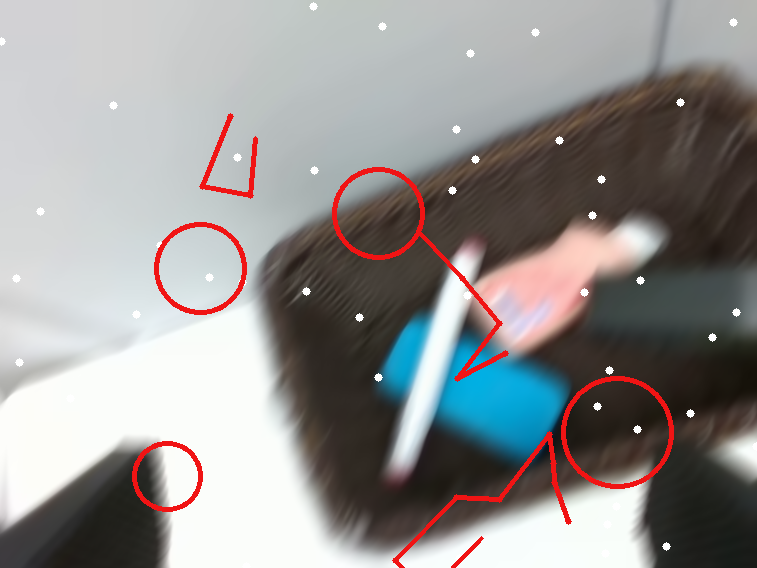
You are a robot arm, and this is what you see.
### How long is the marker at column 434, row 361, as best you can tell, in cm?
14.8cm.

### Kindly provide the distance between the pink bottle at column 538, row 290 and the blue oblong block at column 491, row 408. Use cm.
7.6cm.

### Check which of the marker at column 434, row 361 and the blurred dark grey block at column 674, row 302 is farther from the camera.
The marker.

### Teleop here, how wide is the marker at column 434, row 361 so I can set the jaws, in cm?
1.9cm.

